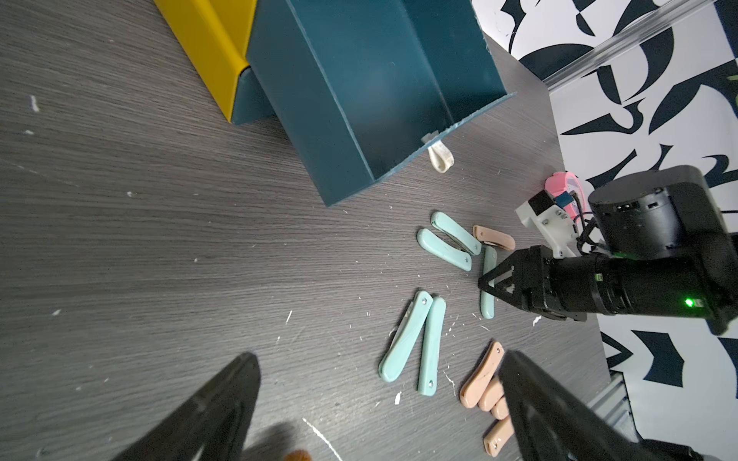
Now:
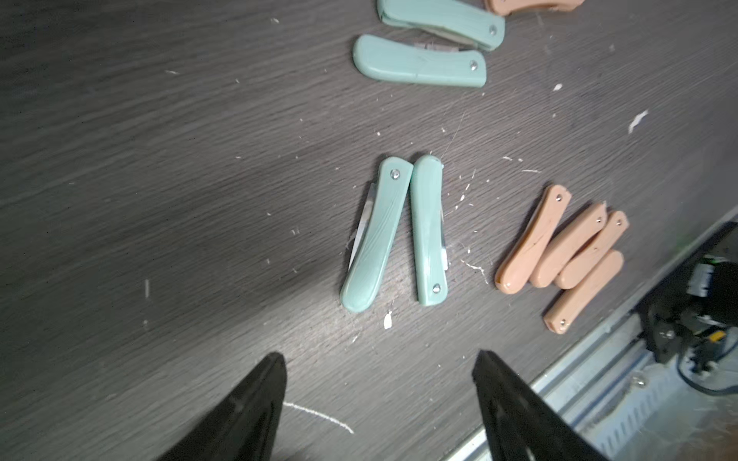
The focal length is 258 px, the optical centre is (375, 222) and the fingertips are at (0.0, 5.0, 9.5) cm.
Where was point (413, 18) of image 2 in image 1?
[445, 229]
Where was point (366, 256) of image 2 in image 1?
[401, 343]
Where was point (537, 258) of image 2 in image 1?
[484, 387]
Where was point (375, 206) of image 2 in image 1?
[411, 315]
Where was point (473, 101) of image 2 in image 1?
[462, 276]
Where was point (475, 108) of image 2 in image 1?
[463, 281]
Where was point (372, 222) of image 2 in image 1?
[408, 323]
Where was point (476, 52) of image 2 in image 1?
[467, 253]
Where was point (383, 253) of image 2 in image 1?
[410, 345]
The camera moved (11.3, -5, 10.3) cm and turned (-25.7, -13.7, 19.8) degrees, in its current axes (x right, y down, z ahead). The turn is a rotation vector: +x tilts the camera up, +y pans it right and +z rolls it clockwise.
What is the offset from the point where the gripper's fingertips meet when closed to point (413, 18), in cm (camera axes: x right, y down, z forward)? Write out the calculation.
Same point in image 1: (445, 229)
Lens distortion: small
With the camera's turn undone = (445, 229) rotated by (25.7, 13.7, -19.8) degrees = (506, 58)
Parallax in x = 506 - 413 = 93 px
Pixels from centre = 506 - 375 = 131 px
Depth = (focal length * move right - pixels from centre * move ahead) / parallax = (258 * 11.3 - 131 * 10.3) / 93 = (2915.4 - 1349.3) / 93 = 1566.1 / 93 = 16.8 cm
Right of the camera ≈ 2.5 cm
Down from the camera ≈ -12.4 cm
Offset = (right, down, depth) - fingertips = (2.5, -12.4, 16.8) - (0.0, 5.0, 9.5) = (2.5, -17.4, 7.3) cm
Between the fingers? no
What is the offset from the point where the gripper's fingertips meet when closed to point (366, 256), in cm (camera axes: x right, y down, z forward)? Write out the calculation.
Same point in image 1: (401, 343)
Lens distortion: small
With the camera's turn undone = (401, 343) rotated by (25.7, 13.7, -19.8) degrees = (480, 199)
Parallax in x = 480 - 366 = 114 px
Pixels from centre = 480 - 375 = 105 px
Depth = (focal length * move right - pixels from centre * move ahead) / parallax = (258 * 11.3 - 105 * 10.3) / 114 = (2915.4 - 1081.5) / 114 = 1833.9 / 114 = 16.1 cm
Right of the camera = (x - centre x) * depth / focal length = (366 - 375) * 16.1 / 258 = -0.6 cm
Down from the camera = (y - centre y) * depth / focal length = (256 - 222) * 16.1 / 258 = 2.1 cm
Offset = (right, down, depth) - fingertips = (-0.6, 2.1, 16.1) - (0.0, 5.0, 9.5) = (-0.6, -2.9, 6.6) cm
Between the fingers? no
